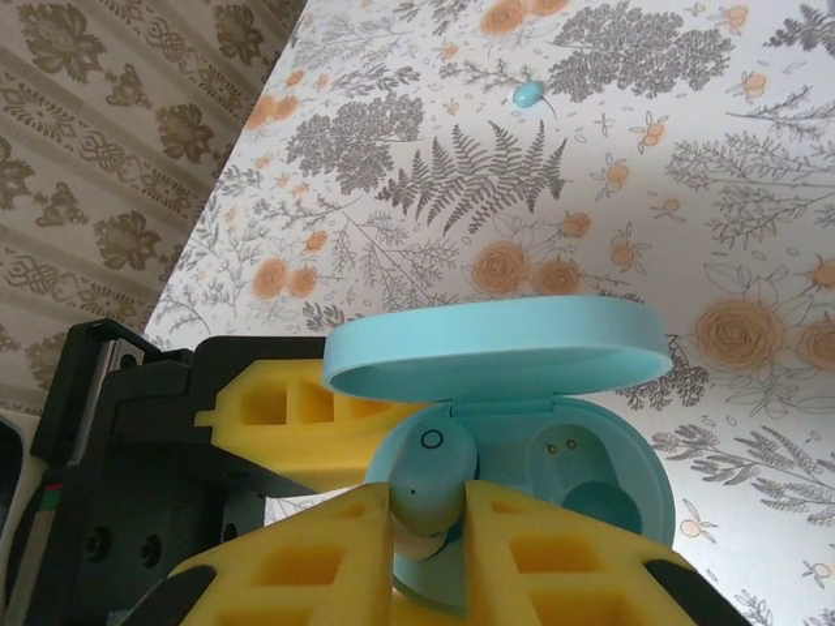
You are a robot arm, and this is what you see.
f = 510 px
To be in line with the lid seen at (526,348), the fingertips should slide 1.3 cm right.
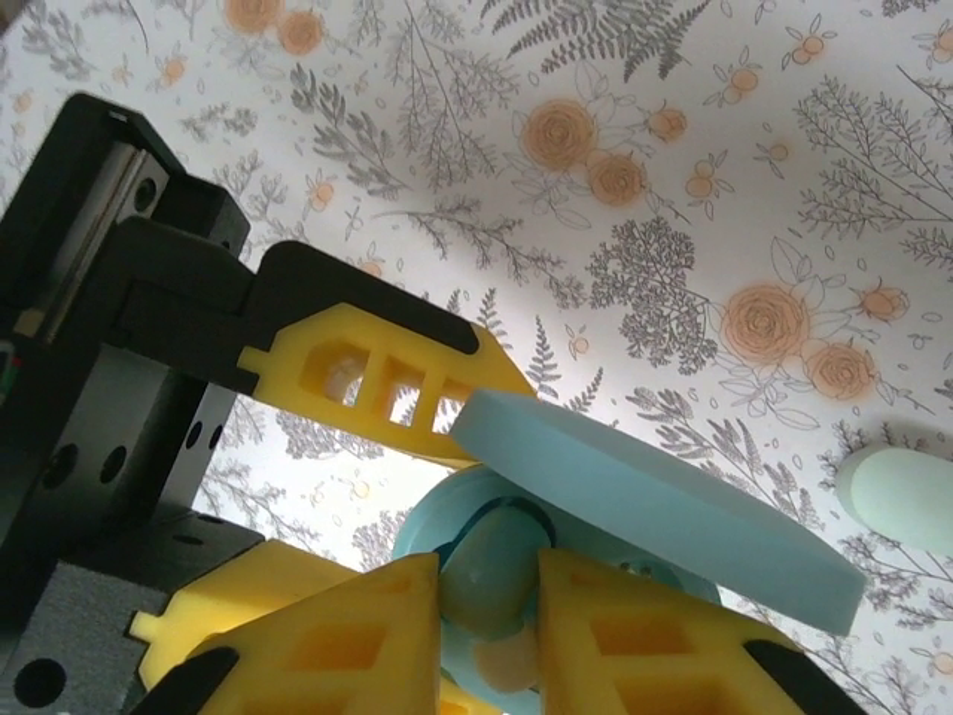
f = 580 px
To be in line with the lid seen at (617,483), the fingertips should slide 1.4 cm right.
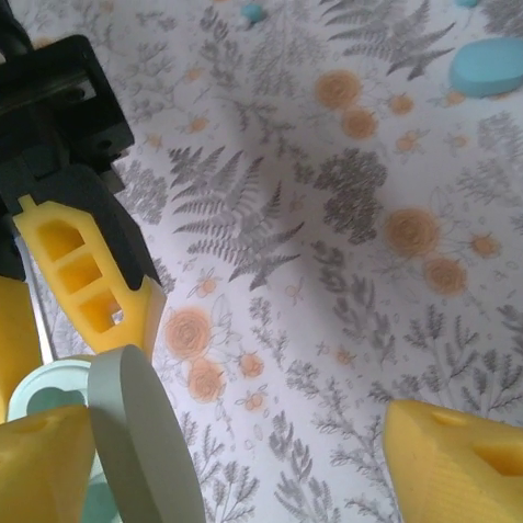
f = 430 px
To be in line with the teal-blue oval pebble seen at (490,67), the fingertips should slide 20.4 cm right.
